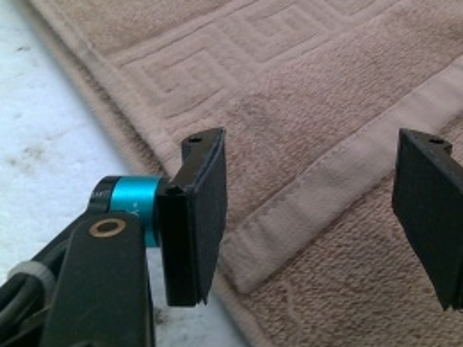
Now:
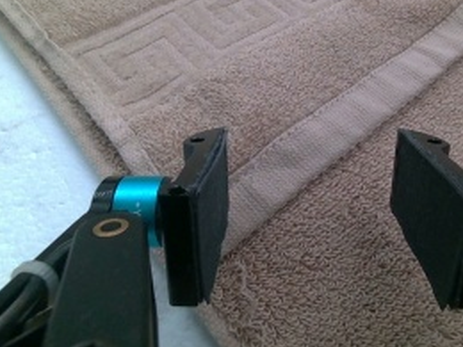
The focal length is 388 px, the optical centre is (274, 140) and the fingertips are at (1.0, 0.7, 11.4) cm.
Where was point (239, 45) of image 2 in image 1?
[279, 59]
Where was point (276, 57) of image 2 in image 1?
[319, 73]
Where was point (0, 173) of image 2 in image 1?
[47, 182]
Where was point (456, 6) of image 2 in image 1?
out of view
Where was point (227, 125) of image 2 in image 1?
[271, 142]
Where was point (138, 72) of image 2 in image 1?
[179, 84]
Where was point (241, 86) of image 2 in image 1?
[285, 102]
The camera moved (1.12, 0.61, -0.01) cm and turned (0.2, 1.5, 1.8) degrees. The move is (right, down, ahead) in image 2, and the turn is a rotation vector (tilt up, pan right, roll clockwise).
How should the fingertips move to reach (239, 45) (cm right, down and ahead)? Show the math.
Same point in image 1: (279, 59)
Lens distortion: small
Corrected for the turn = (279, 59) rotated by (-0.2, -1.5, -1.8) degrees = (266, 60)
Parallax in x = 266 - 239 = 27 px
Pixels from centre = 266 - 274 = -8 px
Depth = (focal length × move right - pixels from centre × move ahead) / parallax = (388 × 1.12 - (-8) × (-0.01)) / 27 = (434.56 - 0.08) / 27 = 434.48 / 27 = 16.1 cm
Right of the camera = (x - centre x) × depth / focal length = (239 - 274) × 16.1 / 388 = -1.5 cm
Down from the camera = (y - centre y) × depth / focal length = (45 - 140) × 16.1 / 388 = -3.9 cm
From the fingertips = (right, down, depth) - fingertips = (-1.5, -3.9, 16.1) - (1.0, 0.7, 11.4) = (-2.5, -4.6, 4.7) cm
Between the fingers? no
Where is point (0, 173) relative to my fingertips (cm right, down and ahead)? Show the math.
Same point in image 1: (47, 182)
Lens distortion: small
Corrected for the turn = (47, 182) rotated by (-0.2, -1.5, -1.8) degrees = (35, 191)
Parallax in x = 35 - 0 = 35 px
Pixels from centre = 35 - 274 = -239 px
Depth = (focal length × move right - pixels from centre × move ahead) / parallax = (388 × 1.12 - (-239) × (-0.01)) / 35 = (434.56 - 2.39) / 35 = 432.17 / 35 = 12.3 cm
Right of the camera = (x - centre x) × depth / focal length = (0 - 274) × 12.3 / 388 = -8.7 cm
Down from the camera = (y - centre y) × depth / focal length = (173 - 140) × 12.3 / 388 = 1.0 cm
From the fingertips = (right, down, depth) - fingertips = (-8.7, 1.0, 12.3) - (1.0, 0.7, 11.4) = (-9.7, 0.3, 0.9) cm
Between the fingers? no
